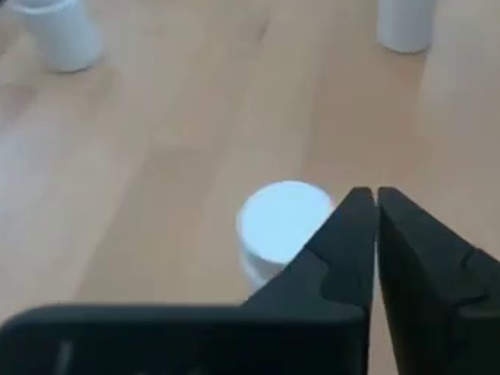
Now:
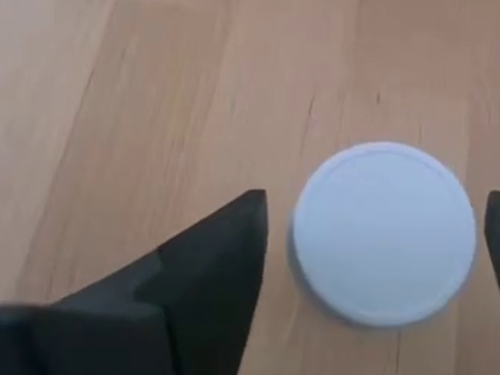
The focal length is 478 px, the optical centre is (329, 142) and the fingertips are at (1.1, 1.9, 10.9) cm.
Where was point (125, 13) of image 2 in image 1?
[154, 156]
